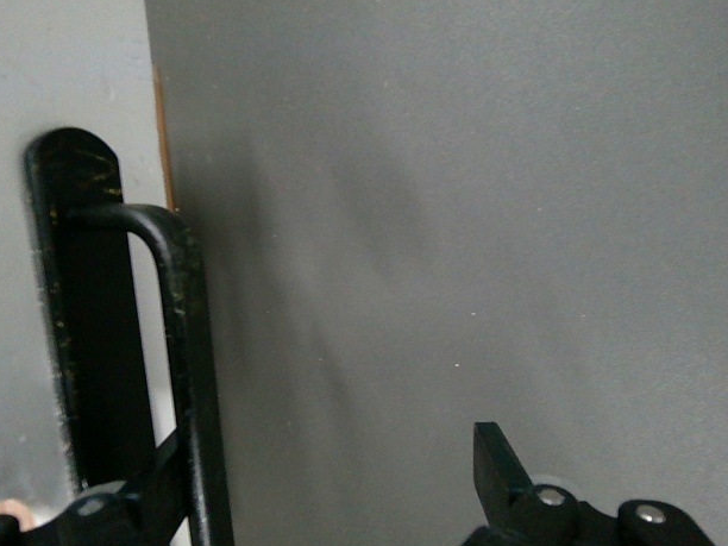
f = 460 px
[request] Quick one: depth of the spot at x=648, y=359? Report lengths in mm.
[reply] 240 mm.
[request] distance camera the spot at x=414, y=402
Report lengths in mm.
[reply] 278 mm.
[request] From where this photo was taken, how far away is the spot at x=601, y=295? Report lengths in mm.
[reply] 242 mm.
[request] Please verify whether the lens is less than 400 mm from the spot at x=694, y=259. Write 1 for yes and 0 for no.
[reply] 1
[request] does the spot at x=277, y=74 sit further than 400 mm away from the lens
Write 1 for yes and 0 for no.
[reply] 0
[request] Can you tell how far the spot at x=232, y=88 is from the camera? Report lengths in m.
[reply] 0.279 m.
